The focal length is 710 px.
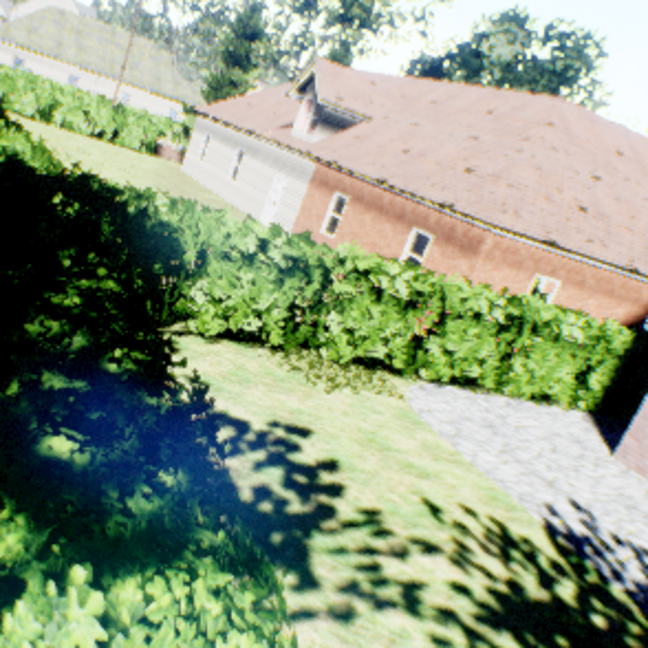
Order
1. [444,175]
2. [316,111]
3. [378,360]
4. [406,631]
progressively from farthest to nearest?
[316,111] → [444,175] → [378,360] → [406,631]

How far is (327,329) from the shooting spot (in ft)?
50.2

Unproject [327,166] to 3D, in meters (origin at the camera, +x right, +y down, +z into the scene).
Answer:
(-0.06, -5.77, 26.29)

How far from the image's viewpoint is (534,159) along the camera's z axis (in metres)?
22.3

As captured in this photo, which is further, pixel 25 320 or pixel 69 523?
pixel 25 320

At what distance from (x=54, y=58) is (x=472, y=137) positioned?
49.1 meters

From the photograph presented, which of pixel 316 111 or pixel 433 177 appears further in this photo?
pixel 316 111

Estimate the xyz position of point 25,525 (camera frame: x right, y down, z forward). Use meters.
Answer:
(-1.24, 0.84, 2.75)

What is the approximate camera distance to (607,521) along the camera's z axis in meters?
11.9

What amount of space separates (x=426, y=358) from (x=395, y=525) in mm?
6990

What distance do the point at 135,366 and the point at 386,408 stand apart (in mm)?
8748

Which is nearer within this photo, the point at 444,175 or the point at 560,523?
the point at 560,523

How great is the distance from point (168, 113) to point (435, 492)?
208 ft

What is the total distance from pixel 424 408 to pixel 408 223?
9.82m

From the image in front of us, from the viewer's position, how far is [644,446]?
15.2 meters

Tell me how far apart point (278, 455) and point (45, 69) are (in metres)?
61.7

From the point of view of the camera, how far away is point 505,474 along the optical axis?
1216 cm

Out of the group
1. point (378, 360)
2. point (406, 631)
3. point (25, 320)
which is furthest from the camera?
point (378, 360)

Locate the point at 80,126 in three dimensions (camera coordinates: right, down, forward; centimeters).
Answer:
(-1423, -1149, 3927)

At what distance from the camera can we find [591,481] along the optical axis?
13.6 m

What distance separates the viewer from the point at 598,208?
23075 mm

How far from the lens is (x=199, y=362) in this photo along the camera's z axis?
11.6 metres

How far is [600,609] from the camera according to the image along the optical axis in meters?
8.99
